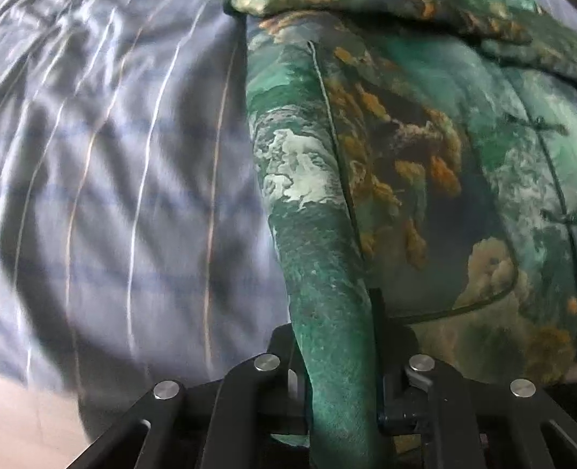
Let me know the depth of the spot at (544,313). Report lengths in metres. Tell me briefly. In this image, the depth of the spot at (544,313) is roughly 0.164 metres.
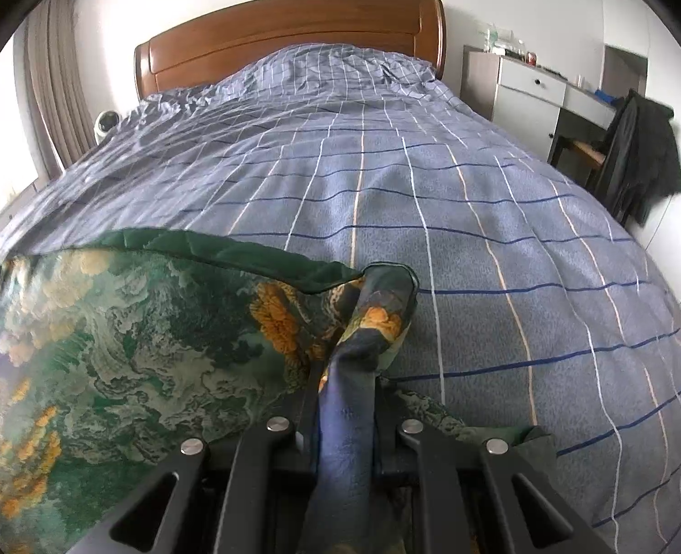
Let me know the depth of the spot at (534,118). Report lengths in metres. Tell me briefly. In this image, the depth of the spot at (534,118) is roughly 0.993 metres.
